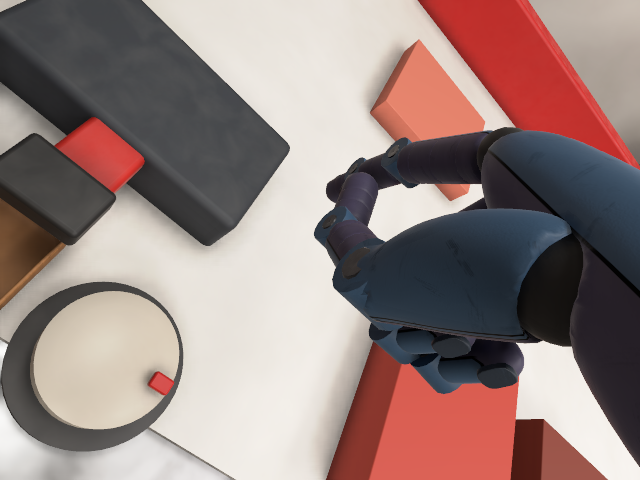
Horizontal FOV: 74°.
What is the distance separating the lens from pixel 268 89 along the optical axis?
2.384 ft

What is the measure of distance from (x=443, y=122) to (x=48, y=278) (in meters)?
0.839

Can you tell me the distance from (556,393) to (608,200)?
111.2cm

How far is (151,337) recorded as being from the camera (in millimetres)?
435

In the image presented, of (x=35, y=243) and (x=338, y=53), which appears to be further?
(x=338, y=53)

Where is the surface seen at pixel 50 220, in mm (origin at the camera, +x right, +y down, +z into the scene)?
(-233, -17, 367)

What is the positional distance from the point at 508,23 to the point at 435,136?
20.80 inches

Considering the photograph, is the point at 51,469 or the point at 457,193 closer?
the point at 51,469

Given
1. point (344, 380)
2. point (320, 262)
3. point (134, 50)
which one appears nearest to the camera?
point (134, 50)

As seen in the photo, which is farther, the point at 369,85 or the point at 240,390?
the point at 369,85

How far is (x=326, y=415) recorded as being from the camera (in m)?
0.590

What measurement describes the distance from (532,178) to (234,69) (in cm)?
67.8

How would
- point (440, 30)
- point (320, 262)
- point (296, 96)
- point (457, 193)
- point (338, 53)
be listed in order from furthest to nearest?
point (440, 30)
point (457, 193)
point (338, 53)
point (296, 96)
point (320, 262)

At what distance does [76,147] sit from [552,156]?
0.453 metres

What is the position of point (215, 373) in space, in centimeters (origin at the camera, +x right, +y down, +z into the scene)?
(-12.6, 16.1, 51.3)

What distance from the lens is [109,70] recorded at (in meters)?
0.471

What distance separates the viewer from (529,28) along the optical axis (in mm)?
1173

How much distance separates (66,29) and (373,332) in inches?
19.57

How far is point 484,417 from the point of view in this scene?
0.676m

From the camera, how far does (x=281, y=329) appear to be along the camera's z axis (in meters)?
0.590

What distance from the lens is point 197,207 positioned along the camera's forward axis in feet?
1.640

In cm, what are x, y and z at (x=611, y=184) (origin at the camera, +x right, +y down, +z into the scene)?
(5.7, -1.1, 8.2)

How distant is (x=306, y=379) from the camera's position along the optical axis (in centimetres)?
58.9
